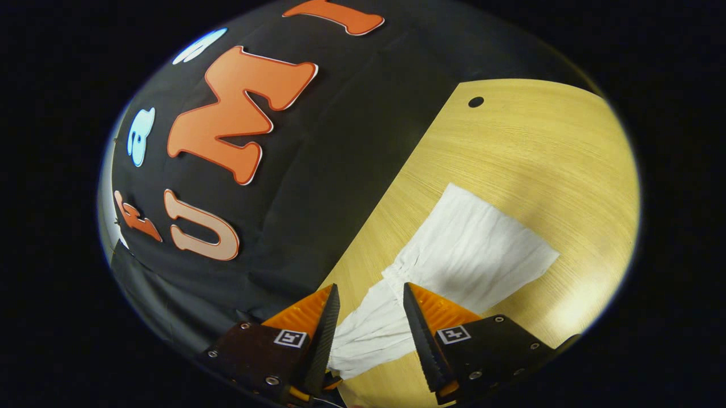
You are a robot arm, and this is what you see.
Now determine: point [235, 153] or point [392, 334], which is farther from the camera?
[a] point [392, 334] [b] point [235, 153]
b
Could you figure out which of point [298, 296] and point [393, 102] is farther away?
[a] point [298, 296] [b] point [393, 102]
a
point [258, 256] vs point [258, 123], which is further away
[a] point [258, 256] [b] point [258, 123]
a
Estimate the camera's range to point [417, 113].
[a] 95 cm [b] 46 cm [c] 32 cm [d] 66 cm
b
